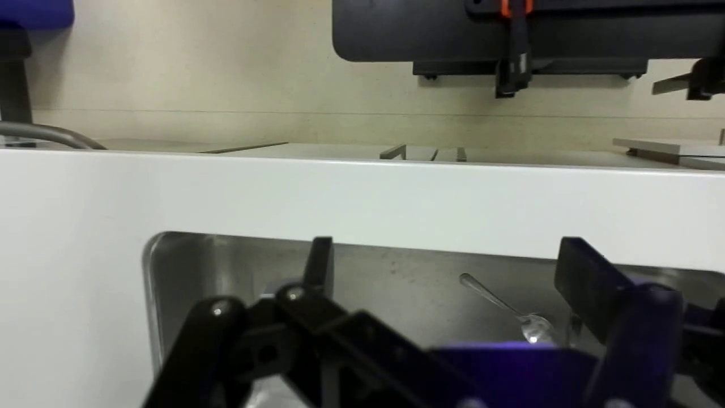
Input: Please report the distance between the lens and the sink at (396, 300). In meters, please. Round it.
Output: It's 0.66 m away.
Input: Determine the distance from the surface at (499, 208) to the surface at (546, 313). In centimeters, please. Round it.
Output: About 26 cm apart.
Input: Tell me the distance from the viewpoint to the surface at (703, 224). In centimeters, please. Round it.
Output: Roughly 43 cm.
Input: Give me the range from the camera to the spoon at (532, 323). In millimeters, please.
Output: The spoon at (532, 323) sits about 616 mm away.
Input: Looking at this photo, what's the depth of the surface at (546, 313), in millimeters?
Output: 619 mm from the camera.
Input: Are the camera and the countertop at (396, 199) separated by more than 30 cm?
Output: yes
